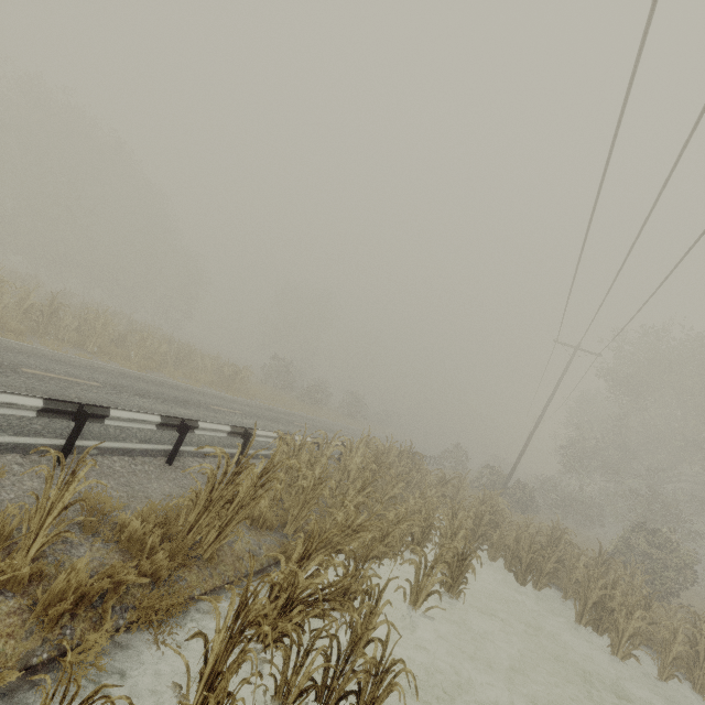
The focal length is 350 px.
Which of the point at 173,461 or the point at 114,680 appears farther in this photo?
the point at 173,461

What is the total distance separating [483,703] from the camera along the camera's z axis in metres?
5.65

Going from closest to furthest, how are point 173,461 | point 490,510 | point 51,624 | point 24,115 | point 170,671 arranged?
1. point 51,624
2. point 170,671
3. point 173,461
4. point 490,510
5. point 24,115

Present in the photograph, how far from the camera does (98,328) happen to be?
14.8 metres

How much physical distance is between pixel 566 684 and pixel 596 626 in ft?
9.96

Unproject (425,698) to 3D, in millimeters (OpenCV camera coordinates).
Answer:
(1081, 5114, 5203)

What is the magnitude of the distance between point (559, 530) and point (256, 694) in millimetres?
12191

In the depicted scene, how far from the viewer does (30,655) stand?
2879mm

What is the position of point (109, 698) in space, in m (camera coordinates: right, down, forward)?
(-1.61, 2.30, 2.34)

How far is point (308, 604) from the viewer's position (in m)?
4.18

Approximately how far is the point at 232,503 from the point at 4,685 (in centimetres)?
236

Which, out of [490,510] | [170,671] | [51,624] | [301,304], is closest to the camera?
[51,624]

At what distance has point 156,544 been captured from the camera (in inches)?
169

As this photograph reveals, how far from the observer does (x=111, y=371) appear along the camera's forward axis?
39.3 feet

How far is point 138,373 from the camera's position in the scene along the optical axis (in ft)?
45.3

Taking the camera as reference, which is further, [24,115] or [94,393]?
[24,115]

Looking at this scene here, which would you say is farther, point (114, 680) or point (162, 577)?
point (162, 577)

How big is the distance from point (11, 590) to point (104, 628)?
36.6 inches

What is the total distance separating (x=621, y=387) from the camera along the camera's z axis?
26031 millimetres
